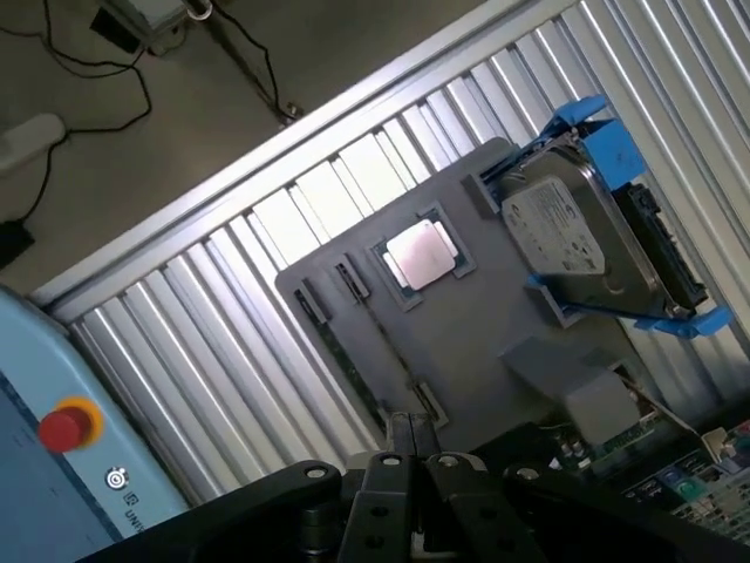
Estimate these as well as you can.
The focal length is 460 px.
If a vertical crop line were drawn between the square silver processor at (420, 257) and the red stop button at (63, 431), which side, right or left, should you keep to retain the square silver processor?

Right

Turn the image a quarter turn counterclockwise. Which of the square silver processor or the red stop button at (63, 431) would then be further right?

The red stop button

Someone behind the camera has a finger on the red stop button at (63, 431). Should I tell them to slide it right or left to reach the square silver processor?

Right

